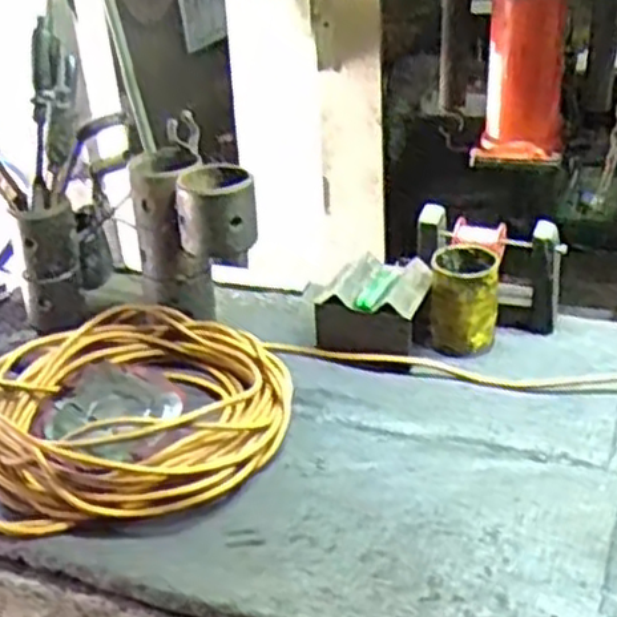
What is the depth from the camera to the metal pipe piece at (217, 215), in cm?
108.6
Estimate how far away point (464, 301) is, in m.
1.073
